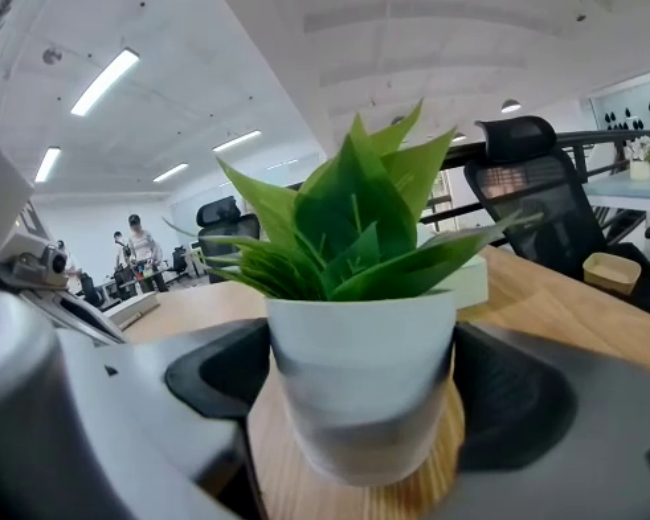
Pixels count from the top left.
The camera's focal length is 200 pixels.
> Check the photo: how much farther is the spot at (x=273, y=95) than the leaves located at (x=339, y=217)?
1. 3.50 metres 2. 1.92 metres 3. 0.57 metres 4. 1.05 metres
1. 3.50 metres
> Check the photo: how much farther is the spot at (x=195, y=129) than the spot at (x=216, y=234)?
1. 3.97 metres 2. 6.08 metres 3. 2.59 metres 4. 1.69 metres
3. 2.59 metres
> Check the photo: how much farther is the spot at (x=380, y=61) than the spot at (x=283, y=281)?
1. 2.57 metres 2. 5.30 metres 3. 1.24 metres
1. 2.57 metres
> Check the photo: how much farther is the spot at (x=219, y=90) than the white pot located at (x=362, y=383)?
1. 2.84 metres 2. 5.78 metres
1. 2.84 metres
